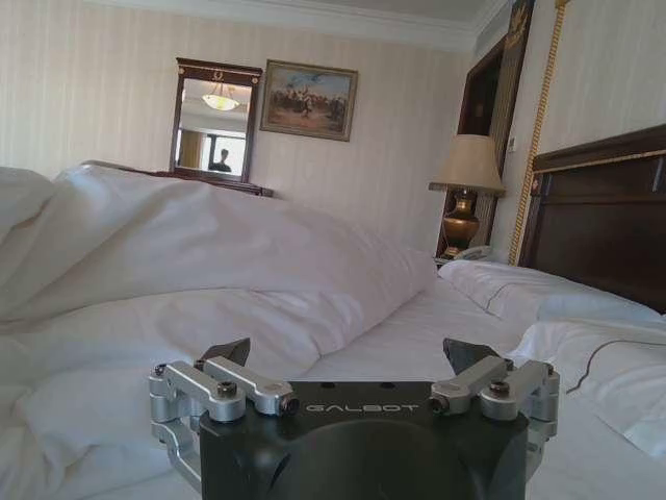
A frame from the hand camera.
[request] Depth estimate for the surface at column 222, row 43, please. Tell me briefly.
[reply] 11.6 ft or so.
[request] Depth estimate for the surface at column 293, row 147, please. Tell me briefly.
[reply] 11.9 ft or so.
[request] Depth estimate for the surface at column 144, row 52, please. Tell me briefly.
[reply] 11.6 ft or so.
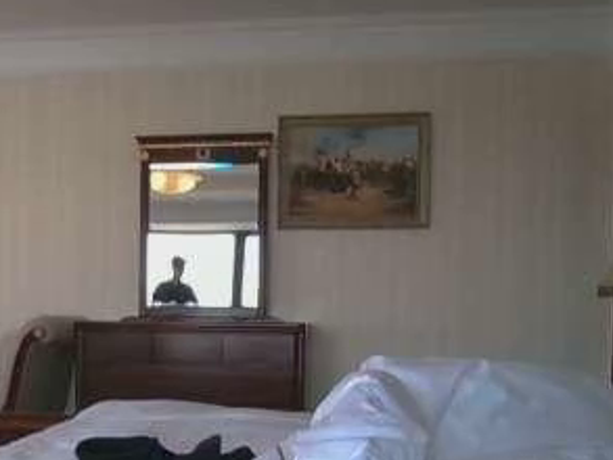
[request] Depth estimate for the surface at column 381, row 226, please. Tell me briefly.
[reply] 14.7 ft or so.
[request] Depth estimate for the surface at column 268, row 396, please. Tell me briefly.
[reply] 12.9 ft or so.
[request] Depth estimate for the surface at column 588, row 80, please. Tell me briefly.
[reply] 14.8 ft or so.
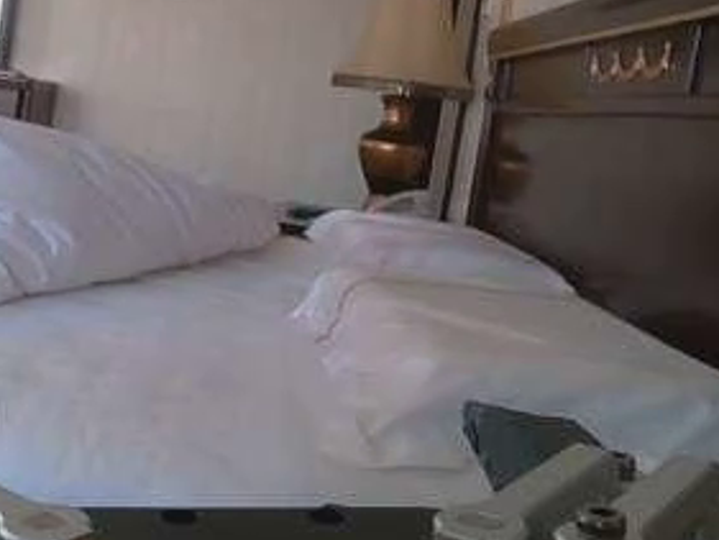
[request] Depth estimate for the surface at column 188, row 213, please. Tell me briefly.
[reply] 5.7 ft or so.
[request] Depth estimate for the surface at column 443, row 259, please. Tell me briefly.
[reply] 6.1 ft or so.
[request] Depth estimate for the surface at column 428, row 47, please. Tell me briefly.
[reply] 9.8 ft or so.
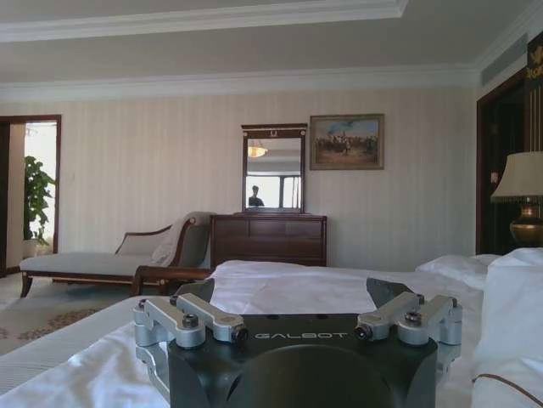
[request] Depth estimate for the surface at column 422, row 101, please. Tell me briefly.
[reply] 11.7 ft or so.
[request] Depth estimate for the surface at column 249, row 216, please. Tell me briefly.
[reply] 10.8 ft or so.
[request] Depth estimate for the surface at column 215, row 72, please. Tell me briefly.
[reply] 12.4 ft or so.
